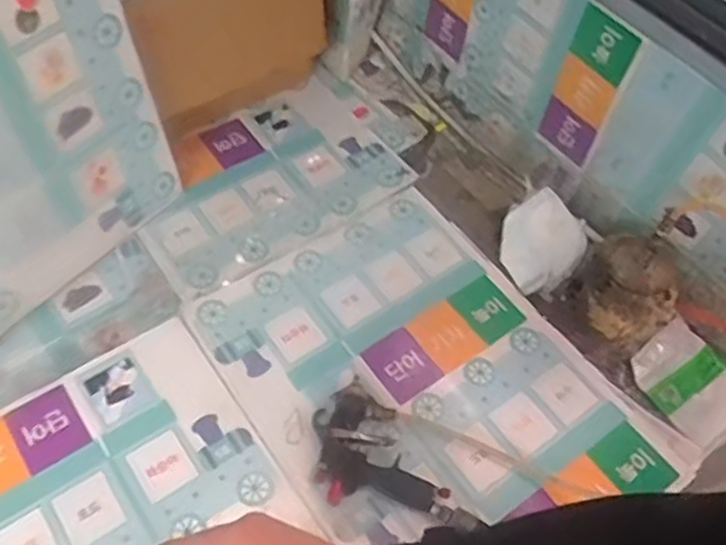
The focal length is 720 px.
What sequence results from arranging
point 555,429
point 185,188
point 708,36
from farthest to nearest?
point 185,188 → point 555,429 → point 708,36

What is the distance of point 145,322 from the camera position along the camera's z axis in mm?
929

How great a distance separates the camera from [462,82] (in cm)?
113.4

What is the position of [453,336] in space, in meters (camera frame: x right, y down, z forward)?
(0.119, 0.085, 0.954)

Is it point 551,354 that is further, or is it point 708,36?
point 551,354

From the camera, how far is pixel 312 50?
1131 mm

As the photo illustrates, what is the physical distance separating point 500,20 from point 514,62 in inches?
2.43

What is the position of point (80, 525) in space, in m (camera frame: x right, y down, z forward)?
(-0.306, 0.274, 0.782)

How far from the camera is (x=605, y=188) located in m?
1.027

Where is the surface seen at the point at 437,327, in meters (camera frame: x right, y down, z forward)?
(0.099, 0.073, 0.959)

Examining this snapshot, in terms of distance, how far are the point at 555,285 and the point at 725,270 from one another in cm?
21.3

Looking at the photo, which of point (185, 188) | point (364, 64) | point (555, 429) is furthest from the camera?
point (364, 64)

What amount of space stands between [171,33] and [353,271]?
1.438 feet

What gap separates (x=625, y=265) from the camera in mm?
879

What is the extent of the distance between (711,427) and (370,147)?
62.0cm

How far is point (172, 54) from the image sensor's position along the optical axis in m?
1.073

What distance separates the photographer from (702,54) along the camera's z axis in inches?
32.17

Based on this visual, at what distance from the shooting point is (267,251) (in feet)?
3.306

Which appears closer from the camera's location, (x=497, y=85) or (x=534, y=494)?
(x=534, y=494)

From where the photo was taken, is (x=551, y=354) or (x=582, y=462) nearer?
(x=582, y=462)

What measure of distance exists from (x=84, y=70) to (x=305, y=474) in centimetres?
53.2

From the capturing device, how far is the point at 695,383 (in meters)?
0.957

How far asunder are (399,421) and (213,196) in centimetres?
43.5
